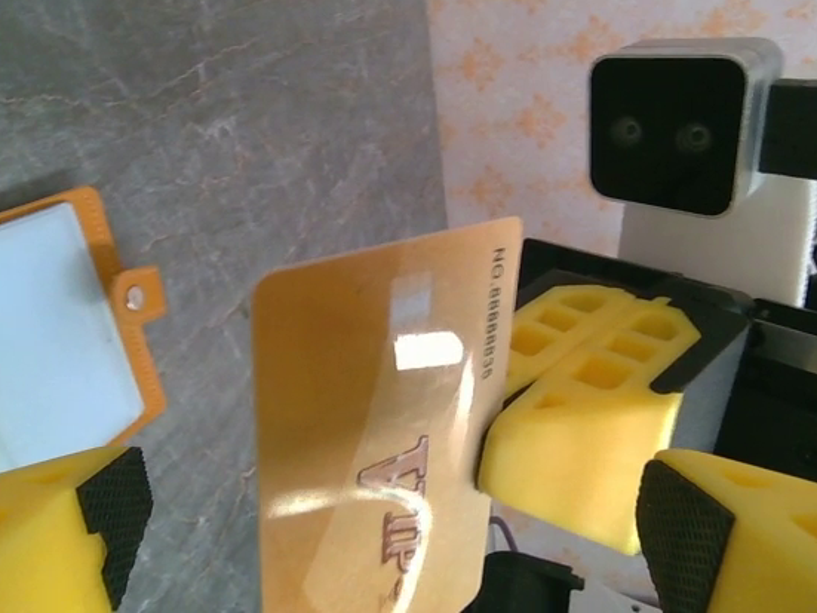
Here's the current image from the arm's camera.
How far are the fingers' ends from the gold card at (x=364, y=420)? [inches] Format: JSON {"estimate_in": 0.5}
